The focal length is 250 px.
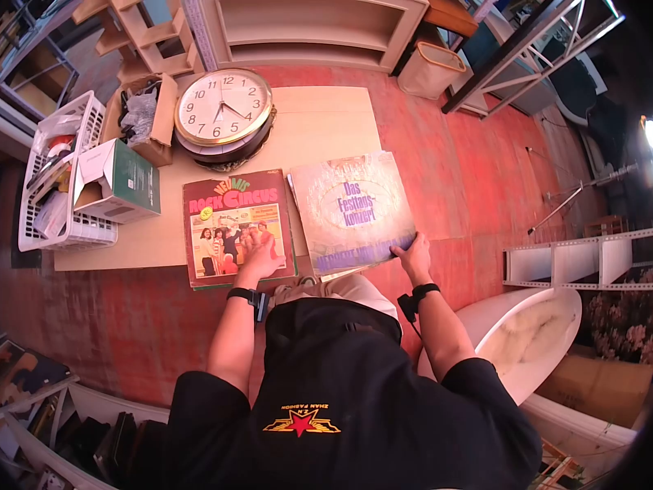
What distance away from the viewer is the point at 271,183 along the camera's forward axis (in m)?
0.70

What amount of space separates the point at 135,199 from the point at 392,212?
706mm

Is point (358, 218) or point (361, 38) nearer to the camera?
point (358, 218)

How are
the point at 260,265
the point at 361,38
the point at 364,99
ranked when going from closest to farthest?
the point at 260,265 < the point at 364,99 < the point at 361,38

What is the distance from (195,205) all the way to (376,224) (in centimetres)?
53.0

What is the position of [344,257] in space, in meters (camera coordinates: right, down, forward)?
(0.050, 0.033, 0.682)

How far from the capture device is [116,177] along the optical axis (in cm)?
40.4

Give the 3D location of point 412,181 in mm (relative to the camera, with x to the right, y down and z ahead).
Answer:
(585, -422, 1608)

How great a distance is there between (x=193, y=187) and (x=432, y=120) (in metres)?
1.72

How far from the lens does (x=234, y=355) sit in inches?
15.10

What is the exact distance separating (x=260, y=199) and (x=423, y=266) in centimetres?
48.1

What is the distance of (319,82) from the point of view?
1.54m

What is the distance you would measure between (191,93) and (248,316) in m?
0.66

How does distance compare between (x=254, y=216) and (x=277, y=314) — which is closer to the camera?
(x=277, y=314)

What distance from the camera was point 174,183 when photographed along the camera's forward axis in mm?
658

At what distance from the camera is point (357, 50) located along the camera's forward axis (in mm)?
1425

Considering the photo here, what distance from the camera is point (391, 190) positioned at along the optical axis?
0.71 metres

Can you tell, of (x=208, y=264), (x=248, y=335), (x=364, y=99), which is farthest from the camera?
(x=364, y=99)

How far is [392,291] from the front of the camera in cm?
149.4

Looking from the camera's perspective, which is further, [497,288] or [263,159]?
[497,288]

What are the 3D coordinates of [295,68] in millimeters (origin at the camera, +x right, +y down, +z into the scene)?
(-201, -1264, 1478)

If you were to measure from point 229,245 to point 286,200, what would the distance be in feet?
0.68

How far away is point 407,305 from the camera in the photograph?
563mm
